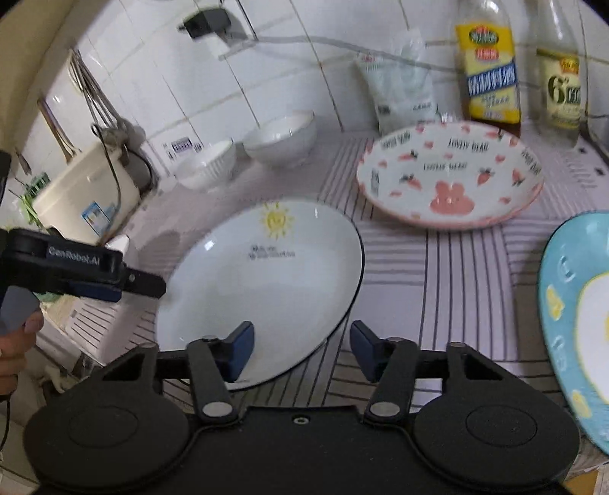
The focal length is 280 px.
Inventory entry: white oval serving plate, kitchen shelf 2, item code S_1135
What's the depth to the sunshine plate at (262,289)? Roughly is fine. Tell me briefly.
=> Roughly 263 mm from the viewpoint.
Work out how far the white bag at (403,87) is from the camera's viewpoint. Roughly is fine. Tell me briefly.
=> That's 308 mm.
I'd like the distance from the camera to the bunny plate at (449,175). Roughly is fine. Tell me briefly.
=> Around 266 mm.
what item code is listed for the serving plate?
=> The item code listed is S_1135.
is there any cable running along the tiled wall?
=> Yes, there is
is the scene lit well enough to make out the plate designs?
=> Yes, the lighting is bright enough to see the designs on the plates clearly.
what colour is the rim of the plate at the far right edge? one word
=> Blue
